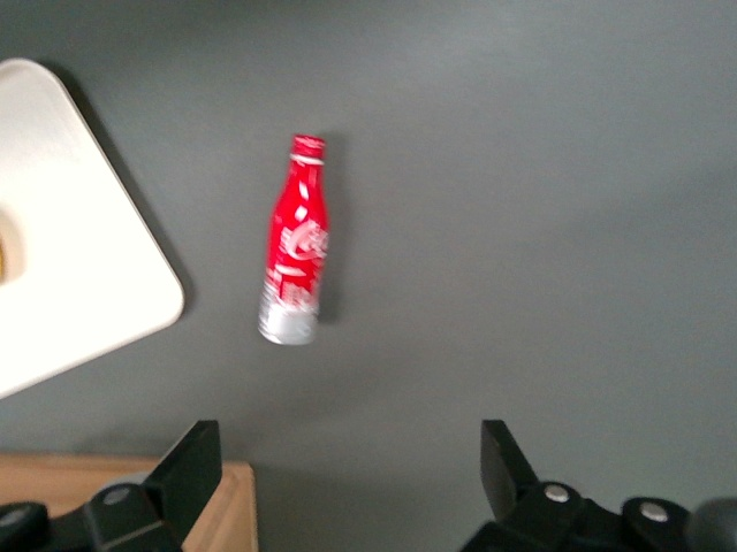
What's the z-distance of the tray at (x=69, y=230) from the camera in inches?
Around 16.9 in
Please verify whether the lens is less than 21 in from point (x=354, y=177).
Yes
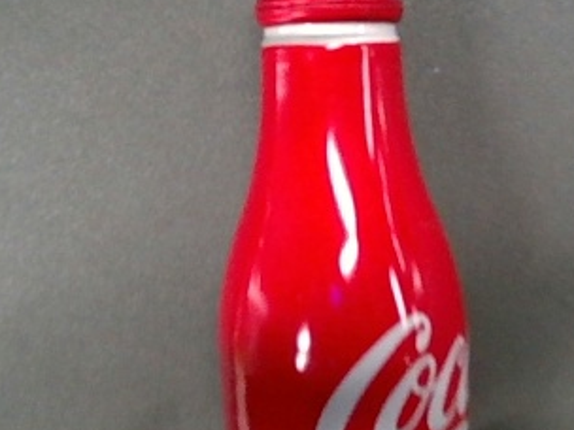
What's the z-distance of the bottle at (x=348, y=314) from the camera in inches?
Around 5.0 in
Please verify whether the lens is less than 10 in from point (x=482, y=204).
Yes
